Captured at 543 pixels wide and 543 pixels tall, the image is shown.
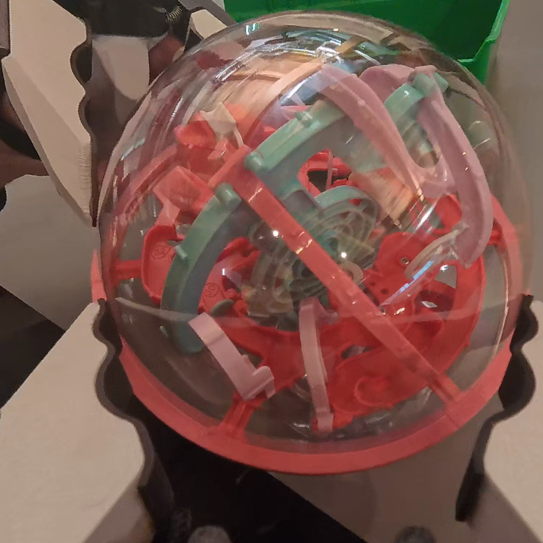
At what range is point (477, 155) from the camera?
11.0 cm

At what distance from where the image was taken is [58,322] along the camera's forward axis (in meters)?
0.329

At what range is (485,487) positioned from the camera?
60 millimetres

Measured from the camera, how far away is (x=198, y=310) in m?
0.112

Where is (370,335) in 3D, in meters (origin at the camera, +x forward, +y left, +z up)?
(0.101, -0.026, -0.017)

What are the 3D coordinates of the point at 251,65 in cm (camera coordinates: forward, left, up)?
(12.2, 0.5, 5.6)

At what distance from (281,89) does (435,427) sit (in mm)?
104

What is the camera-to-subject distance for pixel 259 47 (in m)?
0.127

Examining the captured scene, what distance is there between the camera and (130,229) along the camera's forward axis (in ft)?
0.410

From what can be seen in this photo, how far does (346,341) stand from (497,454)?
1.81 inches

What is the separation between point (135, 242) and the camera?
0.405 feet

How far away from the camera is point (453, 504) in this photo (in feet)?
0.538

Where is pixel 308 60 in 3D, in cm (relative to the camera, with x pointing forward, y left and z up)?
(11.8, -1.1, 5.7)

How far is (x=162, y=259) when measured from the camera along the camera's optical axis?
0.119m
